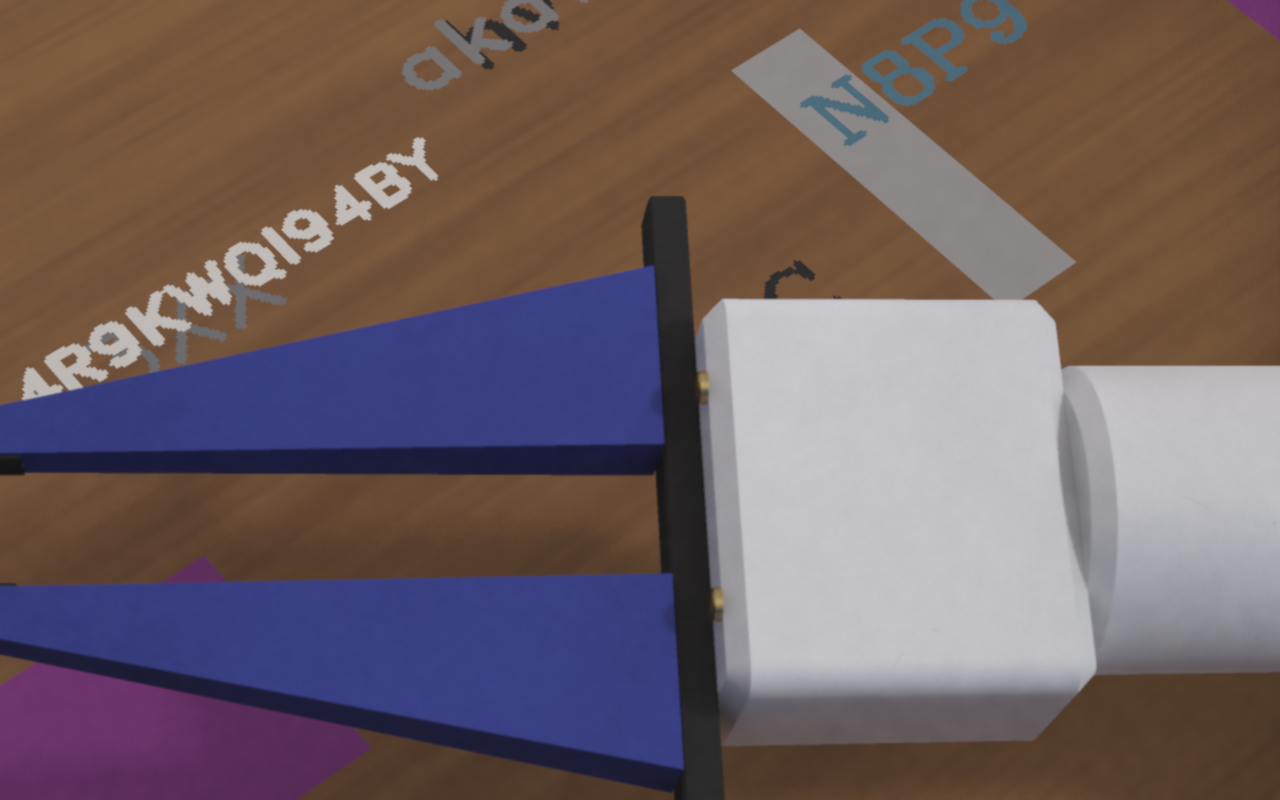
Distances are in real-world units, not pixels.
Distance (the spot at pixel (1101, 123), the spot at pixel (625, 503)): 13.7 cm.
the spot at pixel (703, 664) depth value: 39.9 cm.
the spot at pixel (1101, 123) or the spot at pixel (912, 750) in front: The spot at pixel (912, 750).
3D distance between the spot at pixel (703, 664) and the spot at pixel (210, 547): 13.8 cm.
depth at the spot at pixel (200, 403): 40.6 cm.
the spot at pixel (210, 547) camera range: 50.4 cm.
